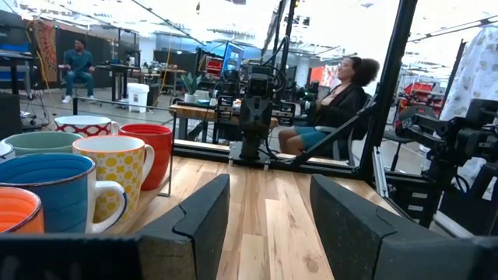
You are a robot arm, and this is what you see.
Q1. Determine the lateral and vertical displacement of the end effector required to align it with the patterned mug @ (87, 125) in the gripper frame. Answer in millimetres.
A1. To center the patterned mug @ (87, 125) on the tool axis, the gripper moves 279 mm to the left and 59 mm down.

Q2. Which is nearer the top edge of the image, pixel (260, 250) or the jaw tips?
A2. The jaw tips are closer to the top edge than pixel (260, 250).

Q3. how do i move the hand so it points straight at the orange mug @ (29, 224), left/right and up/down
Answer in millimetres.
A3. It needs 161 mm to the left and 56 mm down.

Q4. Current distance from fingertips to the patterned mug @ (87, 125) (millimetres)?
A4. 413 mm away.

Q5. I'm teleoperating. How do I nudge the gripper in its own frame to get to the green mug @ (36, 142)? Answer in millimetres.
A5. Using the gripper's own axes, the move from the fingertips to the green mug @ (36, 142) is 308 mm to the left, 63 mm down and 228 mm forward.

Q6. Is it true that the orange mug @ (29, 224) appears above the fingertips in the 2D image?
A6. No.

